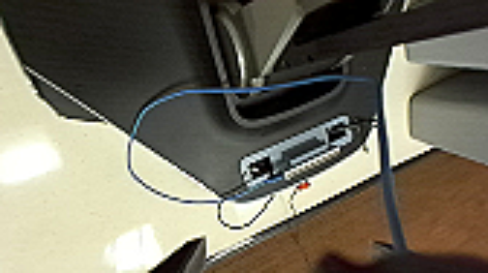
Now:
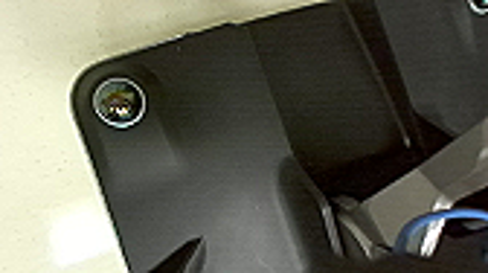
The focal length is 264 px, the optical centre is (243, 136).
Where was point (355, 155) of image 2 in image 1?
out of view
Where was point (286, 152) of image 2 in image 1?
out of view
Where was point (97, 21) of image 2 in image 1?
out of view
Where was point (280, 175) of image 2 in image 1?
out of view
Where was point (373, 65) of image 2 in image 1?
out of view
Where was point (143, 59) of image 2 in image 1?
out of view
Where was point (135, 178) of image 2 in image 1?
out of view
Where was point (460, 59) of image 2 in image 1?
out of view
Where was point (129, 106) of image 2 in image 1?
out of view
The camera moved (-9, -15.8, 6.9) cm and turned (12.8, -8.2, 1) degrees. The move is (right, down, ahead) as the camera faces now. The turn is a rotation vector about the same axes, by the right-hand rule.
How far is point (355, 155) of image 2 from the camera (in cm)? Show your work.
Match in image 1: out of view, so can't triangulate
Estimated depth ≈ 37.6 cm
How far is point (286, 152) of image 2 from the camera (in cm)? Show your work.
Match in image 1: out of view, so can't triangulate
Estimated depth ≈ 32.4 cm
